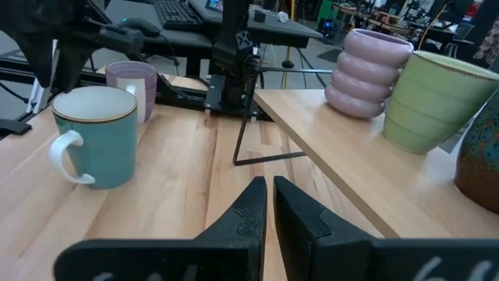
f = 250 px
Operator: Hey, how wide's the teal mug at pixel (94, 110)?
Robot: 88 mm
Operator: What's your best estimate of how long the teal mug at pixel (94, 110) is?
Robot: 136 mm
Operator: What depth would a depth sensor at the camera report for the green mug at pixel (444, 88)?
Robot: 252 mm
